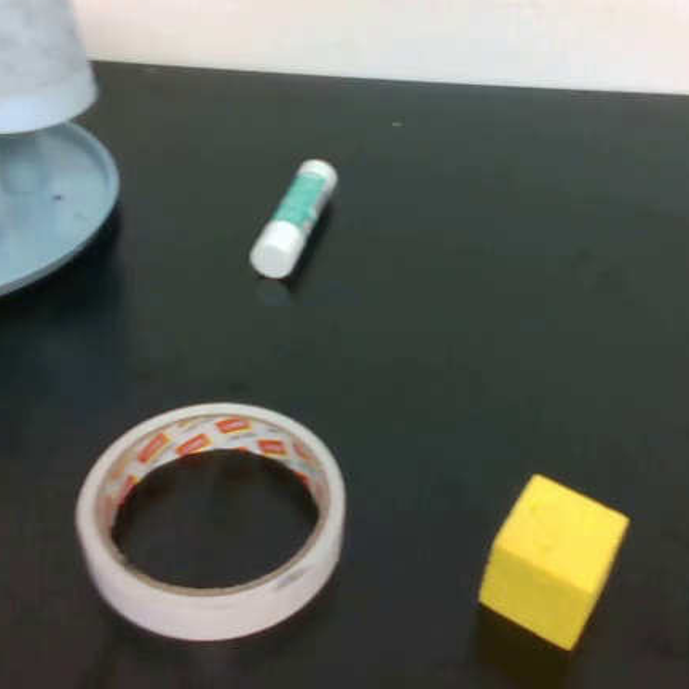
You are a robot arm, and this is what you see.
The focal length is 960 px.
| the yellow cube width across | 0.037 meters. |
